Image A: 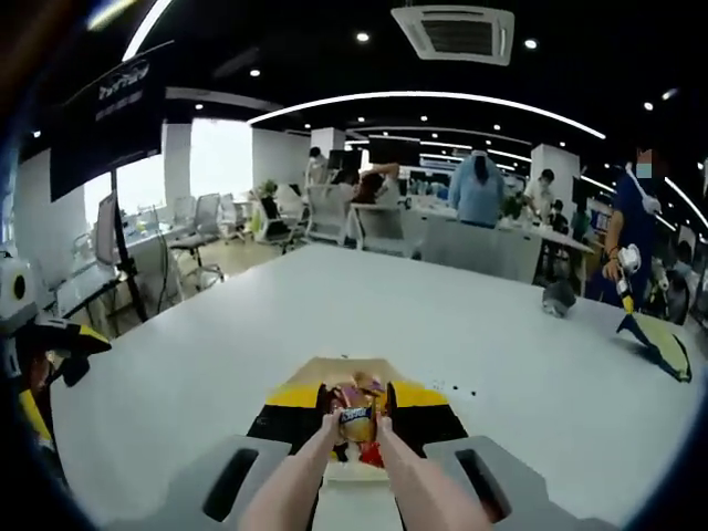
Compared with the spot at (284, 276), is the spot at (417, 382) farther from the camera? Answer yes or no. No
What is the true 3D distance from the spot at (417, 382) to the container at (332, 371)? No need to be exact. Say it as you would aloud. Fourteen centimetres
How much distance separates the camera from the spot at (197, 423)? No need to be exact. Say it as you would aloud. Twenty-three centimetres
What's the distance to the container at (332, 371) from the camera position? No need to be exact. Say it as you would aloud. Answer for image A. Thirty-four centimetres
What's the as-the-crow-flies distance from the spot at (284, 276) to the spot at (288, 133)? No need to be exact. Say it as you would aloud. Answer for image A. Six hundred thirty centimetres
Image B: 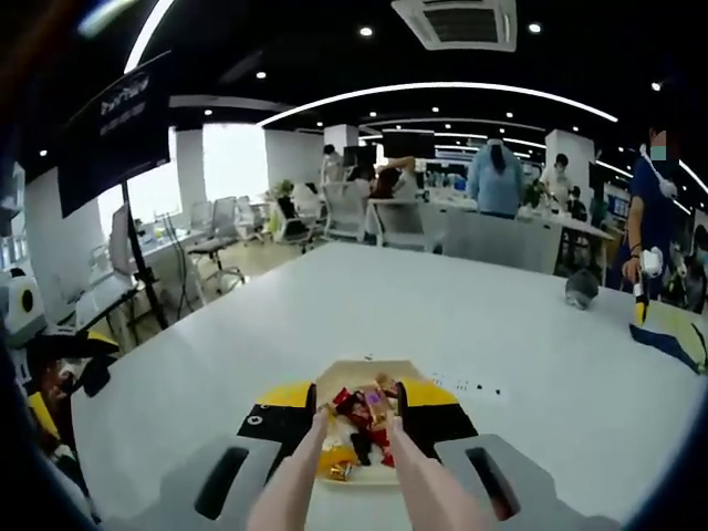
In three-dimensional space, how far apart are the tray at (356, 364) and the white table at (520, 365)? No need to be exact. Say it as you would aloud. Thirty centimetres
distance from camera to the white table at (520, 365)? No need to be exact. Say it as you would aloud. Thirty-three centimetres
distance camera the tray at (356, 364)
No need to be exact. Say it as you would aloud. Thirty-four centimetres
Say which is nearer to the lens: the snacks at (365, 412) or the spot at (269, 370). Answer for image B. The snacks at (365, 412)
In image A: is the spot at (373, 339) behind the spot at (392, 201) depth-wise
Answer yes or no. No
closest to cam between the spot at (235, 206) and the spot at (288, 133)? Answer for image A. The spot at (235, 206)
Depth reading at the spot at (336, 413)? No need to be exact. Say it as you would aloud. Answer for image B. Twenty-eight centimetres
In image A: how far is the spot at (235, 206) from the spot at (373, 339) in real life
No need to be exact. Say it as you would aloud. Four hundred twenty-seven centimetres
